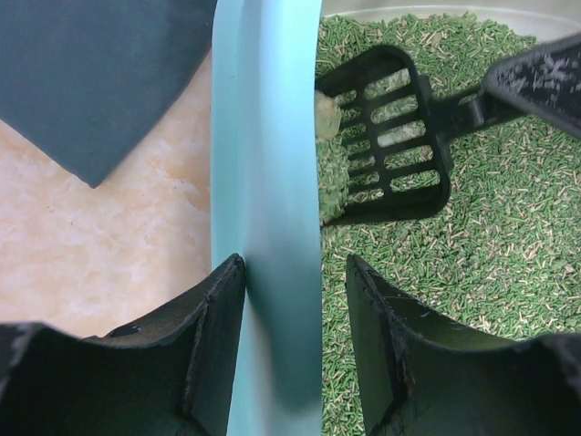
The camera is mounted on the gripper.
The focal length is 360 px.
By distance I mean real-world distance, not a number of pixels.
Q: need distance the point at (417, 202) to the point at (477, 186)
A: Estimated: 78 mm.
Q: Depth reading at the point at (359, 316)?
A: 118 mm, roughly.
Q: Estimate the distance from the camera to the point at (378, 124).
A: The point at (378, 124) sits about 227 mm away.
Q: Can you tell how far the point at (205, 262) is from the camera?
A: It's roughly 265 mm from the lens.
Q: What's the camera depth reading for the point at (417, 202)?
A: That's 216 mm.
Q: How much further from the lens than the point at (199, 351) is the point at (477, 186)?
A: My estimate is 183 mm.
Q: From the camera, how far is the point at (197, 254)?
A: Around 265 mm.
